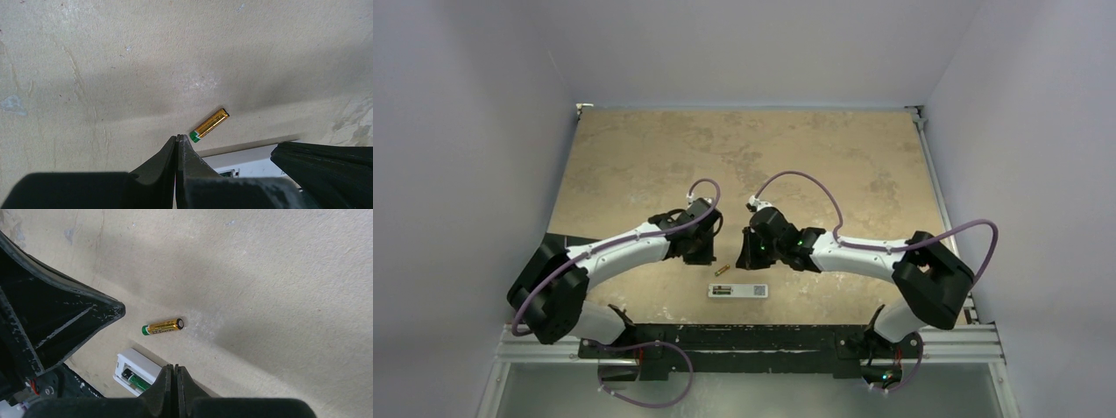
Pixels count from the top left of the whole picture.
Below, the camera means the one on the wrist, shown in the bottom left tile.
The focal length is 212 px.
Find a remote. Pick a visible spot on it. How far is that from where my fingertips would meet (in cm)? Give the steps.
Where the fingertips would meet: at (175, 366), depth ≈ 14.8 cm
Remote: at (135, 371), depth ≈ 21.4 cm
Ahead = object depth - fingertip depth = 21.4 - 14.8 = 6.6 cm
Right of the fingertips ≈ -4.1 cm
Down from the fingertips ≈ 1.7 cm
Distance = √(ahead² + right² + down²) = √(6.6² + (-4.1)² + 1.7²) = 8.0 cm
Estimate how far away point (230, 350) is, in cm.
17.5
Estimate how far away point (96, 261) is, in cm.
22.9
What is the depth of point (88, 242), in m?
0.228
